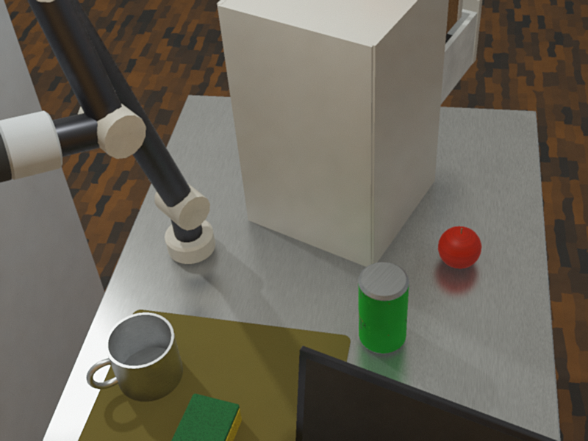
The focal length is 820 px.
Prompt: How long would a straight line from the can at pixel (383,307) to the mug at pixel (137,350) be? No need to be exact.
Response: Roughly 35 centimeters in a straight line.

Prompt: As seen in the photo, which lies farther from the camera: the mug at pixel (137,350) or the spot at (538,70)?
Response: The spot at (538,70) is deeper.

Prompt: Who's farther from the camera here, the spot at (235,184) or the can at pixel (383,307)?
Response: Farther: the spot at (235,184)

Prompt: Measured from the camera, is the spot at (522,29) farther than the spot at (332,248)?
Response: Yes.

